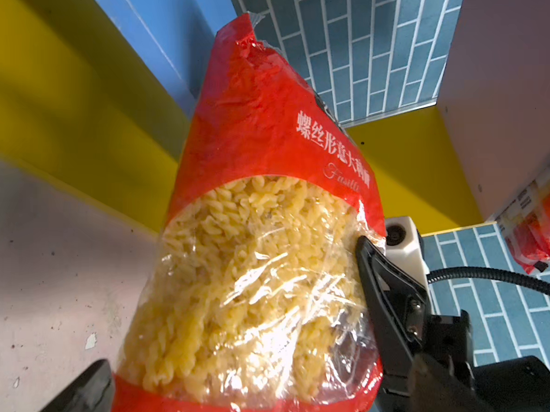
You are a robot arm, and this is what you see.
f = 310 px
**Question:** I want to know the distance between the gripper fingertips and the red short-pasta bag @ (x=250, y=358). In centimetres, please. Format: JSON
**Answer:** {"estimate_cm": 2.0}

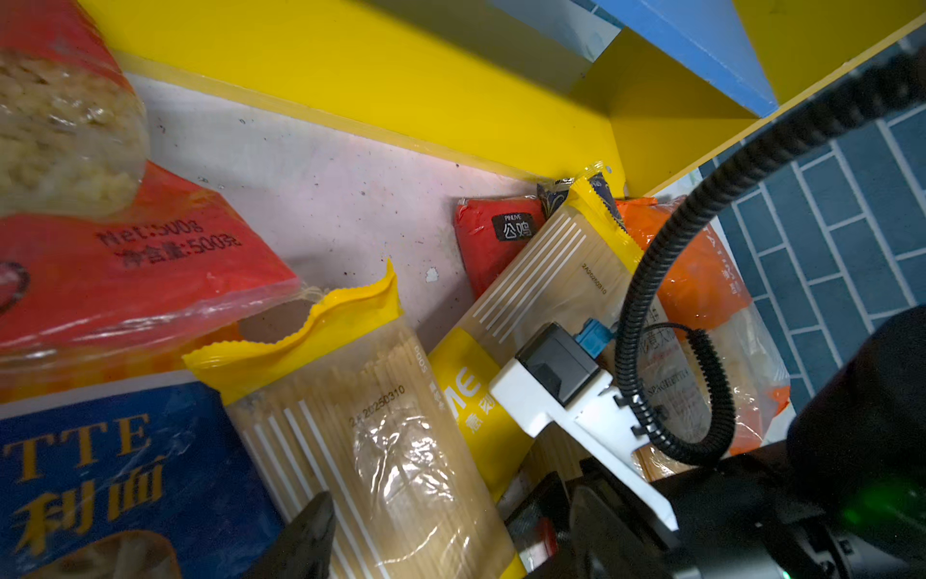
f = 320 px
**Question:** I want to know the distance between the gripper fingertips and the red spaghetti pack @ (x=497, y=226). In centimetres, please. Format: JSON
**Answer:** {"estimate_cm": 19.3}

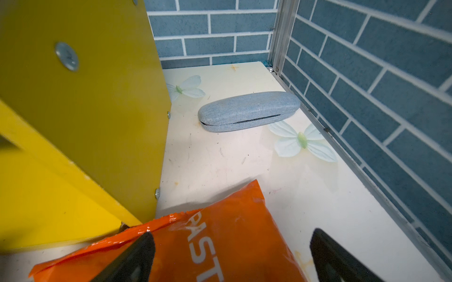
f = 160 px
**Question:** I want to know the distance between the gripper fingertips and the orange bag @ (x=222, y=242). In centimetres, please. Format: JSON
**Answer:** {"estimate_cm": 2.4}

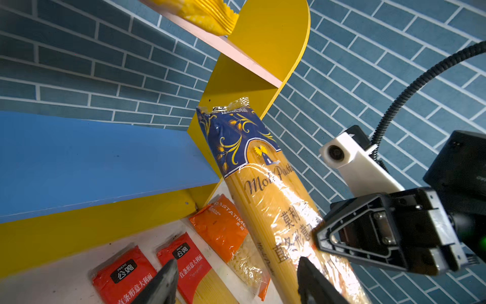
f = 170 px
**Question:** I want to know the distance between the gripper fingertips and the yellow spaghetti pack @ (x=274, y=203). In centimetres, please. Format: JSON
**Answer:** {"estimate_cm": 7.3}

